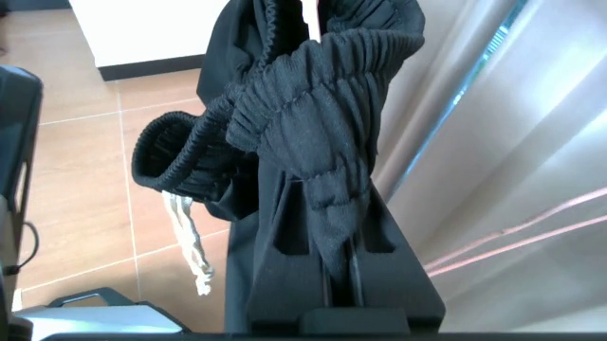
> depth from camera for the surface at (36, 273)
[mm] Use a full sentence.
From the lens, the surface at (36, 273) is about 1050 millimetres away.
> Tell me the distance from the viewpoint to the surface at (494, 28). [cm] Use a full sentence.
Seen from the camera, the surface at (494, 28) lies at a depth of 51.5 centimetres.
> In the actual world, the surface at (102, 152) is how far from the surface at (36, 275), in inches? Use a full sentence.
Measured in 3D, the distance from the surface at (102, 152) to the surface at (36, 275) is 22.6 inches.
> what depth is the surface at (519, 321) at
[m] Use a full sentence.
From the viewpoint of this photo, the surface at (519, 321) is 0.565 metres away.
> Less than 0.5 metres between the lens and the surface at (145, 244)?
no
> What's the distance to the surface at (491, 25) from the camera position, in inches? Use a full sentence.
The depth of the surface at (491, 25) is 20.1 inches.
